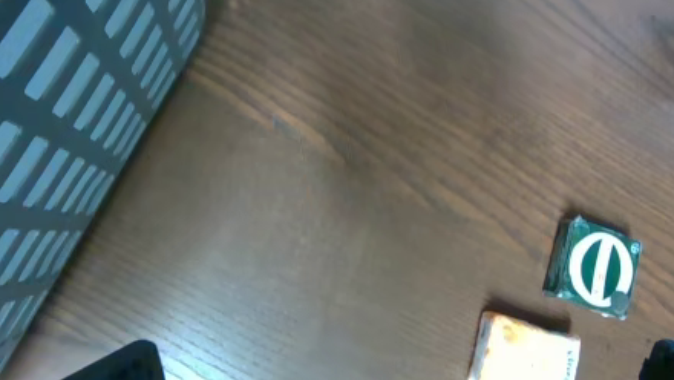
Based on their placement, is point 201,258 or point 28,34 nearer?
point 28,34

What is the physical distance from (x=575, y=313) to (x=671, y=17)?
0.291 m

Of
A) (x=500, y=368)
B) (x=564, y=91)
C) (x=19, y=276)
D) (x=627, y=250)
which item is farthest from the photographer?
(x=564, y=91)

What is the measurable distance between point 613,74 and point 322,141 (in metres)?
0.264

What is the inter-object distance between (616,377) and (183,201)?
358mm

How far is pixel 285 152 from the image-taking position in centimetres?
37.0

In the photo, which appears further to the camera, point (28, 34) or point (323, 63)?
point (323, 63)

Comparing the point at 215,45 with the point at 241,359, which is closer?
the point at 241,359

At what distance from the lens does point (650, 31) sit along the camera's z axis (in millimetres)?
422

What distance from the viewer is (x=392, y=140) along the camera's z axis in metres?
0.380

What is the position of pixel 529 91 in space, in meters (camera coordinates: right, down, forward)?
(0.161, -0.083, 0.399)

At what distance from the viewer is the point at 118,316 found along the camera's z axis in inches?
13.50

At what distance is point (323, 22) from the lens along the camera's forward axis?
0.388 metres

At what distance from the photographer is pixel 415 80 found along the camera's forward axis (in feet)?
1.278

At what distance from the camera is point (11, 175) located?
209mm

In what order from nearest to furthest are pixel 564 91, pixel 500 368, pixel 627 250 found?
pixel 500 368, pixel 627 250, pixel 564 91

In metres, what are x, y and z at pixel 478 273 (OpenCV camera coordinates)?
(0.109, 0.064, 0.372)

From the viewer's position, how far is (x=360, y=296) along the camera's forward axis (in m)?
0.361

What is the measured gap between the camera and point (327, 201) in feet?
1.208

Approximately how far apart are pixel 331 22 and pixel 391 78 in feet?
0.208

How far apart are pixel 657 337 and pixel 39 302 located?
45.0 cm

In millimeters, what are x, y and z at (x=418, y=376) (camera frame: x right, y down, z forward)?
(60, 136, 356)

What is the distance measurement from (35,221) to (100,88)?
7.0 centimetres
